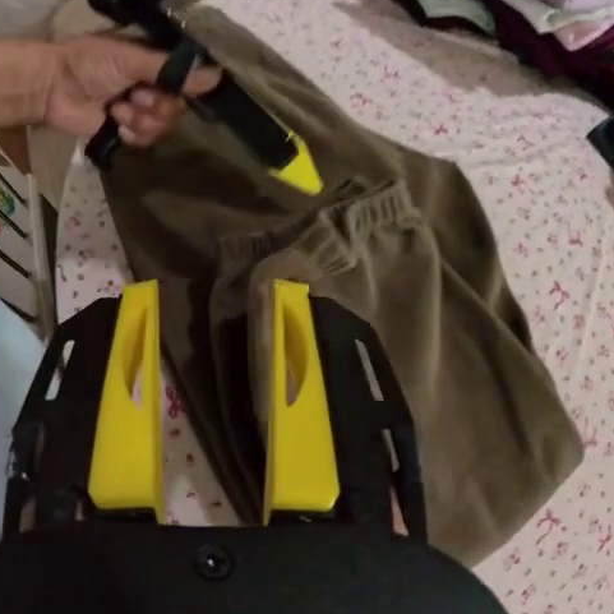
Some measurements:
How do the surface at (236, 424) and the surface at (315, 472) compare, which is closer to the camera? The surface at (315, 472).
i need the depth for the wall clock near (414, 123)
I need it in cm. Can't see any wall clock.
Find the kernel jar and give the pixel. Kernel jar not visible.
